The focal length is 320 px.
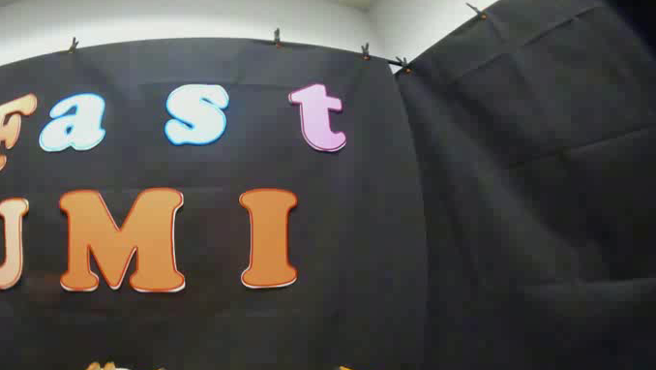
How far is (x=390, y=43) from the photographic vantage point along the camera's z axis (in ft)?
5.307

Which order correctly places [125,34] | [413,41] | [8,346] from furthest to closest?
[413,41], [125,34], [8,346]

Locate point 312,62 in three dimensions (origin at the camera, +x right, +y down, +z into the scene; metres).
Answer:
(-0.035, -0.556, 1.171)

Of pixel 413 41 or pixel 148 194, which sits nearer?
pixel 148 194

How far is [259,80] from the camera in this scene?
104.9 cm

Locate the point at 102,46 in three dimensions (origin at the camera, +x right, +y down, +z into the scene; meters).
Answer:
(-0.801, -0.685, 0.899)

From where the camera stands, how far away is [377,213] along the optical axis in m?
1.017

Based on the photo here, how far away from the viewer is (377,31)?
1.639 m

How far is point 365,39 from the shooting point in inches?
61.29

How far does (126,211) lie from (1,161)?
22.15 inches

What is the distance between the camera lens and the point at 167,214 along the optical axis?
2.527ft

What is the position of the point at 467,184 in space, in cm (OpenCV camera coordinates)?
(46.7, -2.2, 98.8)

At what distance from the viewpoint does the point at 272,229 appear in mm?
867

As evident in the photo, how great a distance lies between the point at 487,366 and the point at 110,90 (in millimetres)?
1573

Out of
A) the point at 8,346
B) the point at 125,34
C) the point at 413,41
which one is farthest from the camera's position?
the point at 413,41

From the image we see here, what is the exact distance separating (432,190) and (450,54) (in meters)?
0.642

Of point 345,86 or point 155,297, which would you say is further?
point 345,86

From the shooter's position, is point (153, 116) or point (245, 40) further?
point (245, 40)

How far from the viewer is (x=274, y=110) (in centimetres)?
101.7

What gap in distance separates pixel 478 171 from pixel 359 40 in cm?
103.7

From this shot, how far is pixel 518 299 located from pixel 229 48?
1.342 metres

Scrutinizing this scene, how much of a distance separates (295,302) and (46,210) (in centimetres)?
80.5

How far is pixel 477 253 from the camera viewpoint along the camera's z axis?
2.949ft
